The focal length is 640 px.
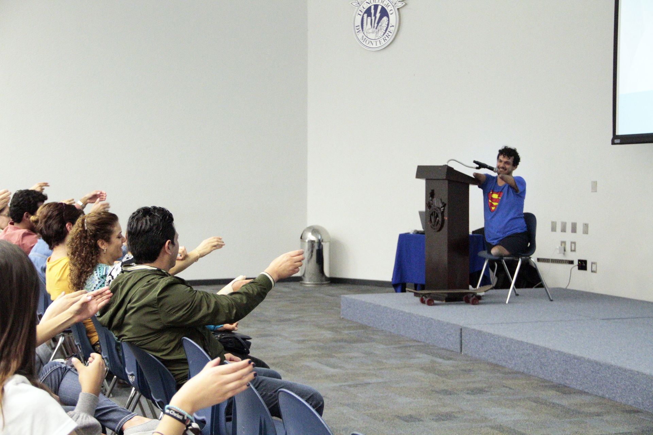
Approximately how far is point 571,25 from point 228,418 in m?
5.95

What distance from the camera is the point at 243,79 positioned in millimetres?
9008

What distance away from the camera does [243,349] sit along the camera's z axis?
301 cm

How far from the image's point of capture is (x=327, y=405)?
3490mm

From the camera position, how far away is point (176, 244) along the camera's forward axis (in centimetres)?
240

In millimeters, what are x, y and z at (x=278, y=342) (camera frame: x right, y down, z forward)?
(-393, 1020, 5207)

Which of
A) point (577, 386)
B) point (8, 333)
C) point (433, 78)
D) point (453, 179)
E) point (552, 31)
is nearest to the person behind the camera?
point (8, 333)

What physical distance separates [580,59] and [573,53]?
0.37 ft

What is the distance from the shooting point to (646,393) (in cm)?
332

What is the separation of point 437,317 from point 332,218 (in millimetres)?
4363

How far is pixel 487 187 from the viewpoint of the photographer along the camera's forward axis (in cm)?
597

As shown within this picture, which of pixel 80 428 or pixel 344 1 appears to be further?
pixel 344 1

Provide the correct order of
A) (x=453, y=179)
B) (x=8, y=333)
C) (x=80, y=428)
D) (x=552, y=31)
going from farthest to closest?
1. (x=552, y=31)
2. (x=453, y=179)
3. (x=80, y=428)
4. (x=8, y=333)

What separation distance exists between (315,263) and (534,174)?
10.9 ft

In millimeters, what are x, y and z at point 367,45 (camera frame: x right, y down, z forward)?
(561, -2339, 8664)

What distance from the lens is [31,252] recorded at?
3984 millimetres

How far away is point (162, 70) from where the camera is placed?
8484 millimetres

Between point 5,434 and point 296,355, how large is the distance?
365cm

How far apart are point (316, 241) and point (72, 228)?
5885mm

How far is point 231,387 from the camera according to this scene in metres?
1.29

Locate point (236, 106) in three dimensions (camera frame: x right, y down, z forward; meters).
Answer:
(-1.26, -1.57, 8.98)

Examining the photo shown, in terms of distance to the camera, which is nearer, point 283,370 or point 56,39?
point 283,370

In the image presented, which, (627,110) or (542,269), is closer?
(627,110)
